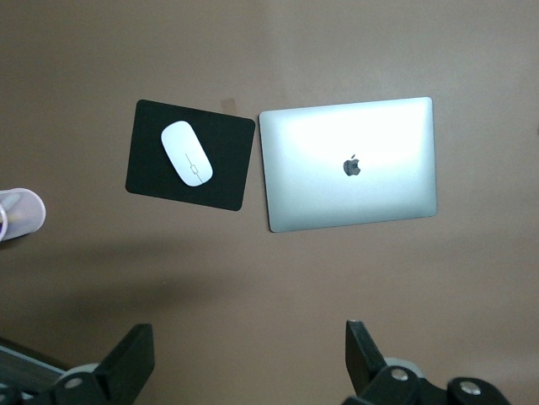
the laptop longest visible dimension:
30.3 cm
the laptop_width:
21.0 cm
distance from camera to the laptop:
57.4 cm
